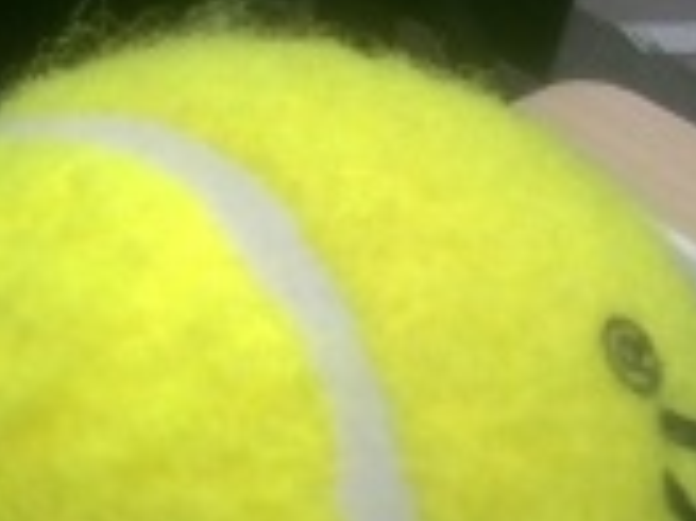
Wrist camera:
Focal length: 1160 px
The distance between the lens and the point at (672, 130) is 0.5 m.
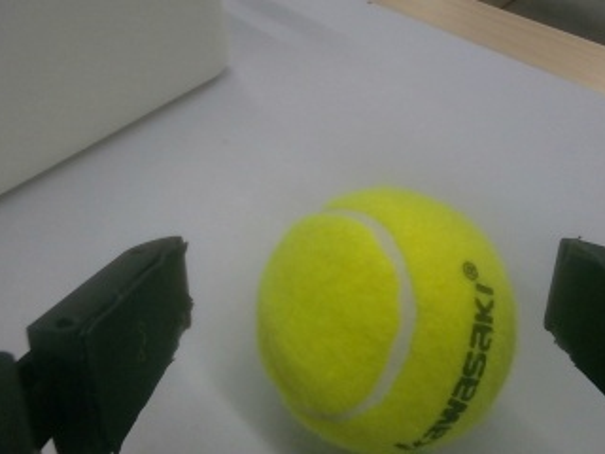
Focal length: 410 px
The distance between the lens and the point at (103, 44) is 0.2 m.
